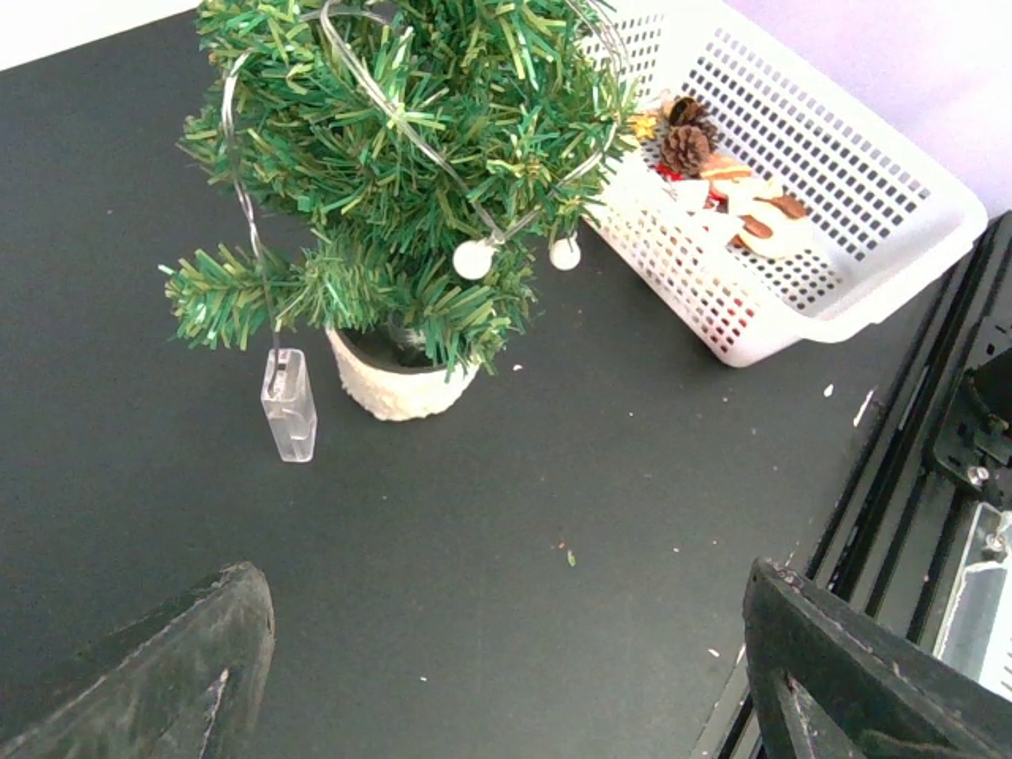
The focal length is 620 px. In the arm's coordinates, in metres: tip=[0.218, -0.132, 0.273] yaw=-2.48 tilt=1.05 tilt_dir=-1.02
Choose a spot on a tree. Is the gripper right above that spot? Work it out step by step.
Tree: at (497, 83)
Going straight down, the gripper lands at: (408, 740)
Offset right in the image ≈ -0.002 m
Offset up in the image ≈ 0.175 m
Image right, in the arm's axes = (cos(yaw), sin(yaw)) = (cos(-2.48), sin(-2.48)) = (-0.789, -0.614)
Image up, in the arm's axes = (-sin(yaw), cos(yaw)) = (0.614, -0.789)
Move = offset right · image right + offset up · image up = -0.002 · (-0.789, -0.614) + 0.175 · (0.614, -0.789) = (0.109, -0.137) m
Target = tip + move = (0.218, -0.132) + (0.109, -0.137) = (0.327, -0.269) m
Distance to move = √(0.109² + (-0.137)²) = 0.175 m
Lined up (within 0.02 m)? 0.175 ≥ 0.02, so no
